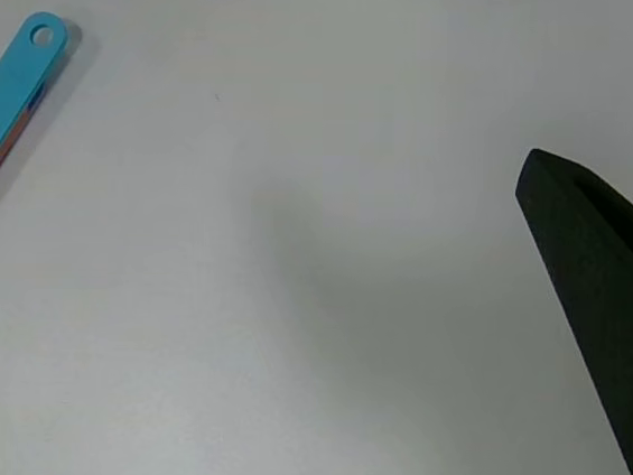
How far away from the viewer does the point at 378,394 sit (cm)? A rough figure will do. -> 26
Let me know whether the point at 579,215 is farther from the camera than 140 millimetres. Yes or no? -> no
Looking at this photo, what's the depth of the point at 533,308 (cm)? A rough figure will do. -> 26
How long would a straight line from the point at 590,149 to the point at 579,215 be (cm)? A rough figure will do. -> 17
